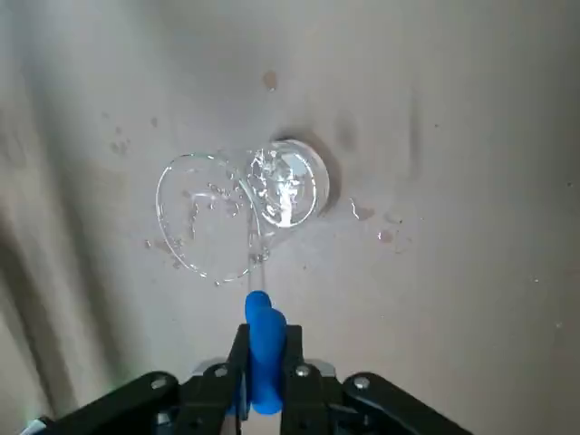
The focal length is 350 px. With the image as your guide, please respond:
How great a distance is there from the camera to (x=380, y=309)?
0.330 m

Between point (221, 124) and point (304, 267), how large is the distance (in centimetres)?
16.7

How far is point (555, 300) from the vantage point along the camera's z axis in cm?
25.7

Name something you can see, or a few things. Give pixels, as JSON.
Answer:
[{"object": "beaker", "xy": [213, 217]}]

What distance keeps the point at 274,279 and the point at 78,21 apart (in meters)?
0.379

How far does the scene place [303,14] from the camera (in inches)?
11.20

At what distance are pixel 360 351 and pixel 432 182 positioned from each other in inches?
7.31

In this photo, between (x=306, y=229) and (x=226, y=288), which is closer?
(x=306, y=229)

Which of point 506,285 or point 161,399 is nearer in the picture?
point 161,399

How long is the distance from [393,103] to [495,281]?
0.526 ft

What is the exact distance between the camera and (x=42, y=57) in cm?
46.1

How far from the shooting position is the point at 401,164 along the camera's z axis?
282 mm

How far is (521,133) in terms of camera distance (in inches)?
9.38

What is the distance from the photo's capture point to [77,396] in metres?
0.726

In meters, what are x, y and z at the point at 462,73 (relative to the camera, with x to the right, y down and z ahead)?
(0.120, -0.102, 0.244)

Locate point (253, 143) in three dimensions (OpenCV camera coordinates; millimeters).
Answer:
(-37, -74, 343)

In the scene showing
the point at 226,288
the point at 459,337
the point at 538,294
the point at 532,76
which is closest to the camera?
the point at 532,76

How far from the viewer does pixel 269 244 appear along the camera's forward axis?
370mm
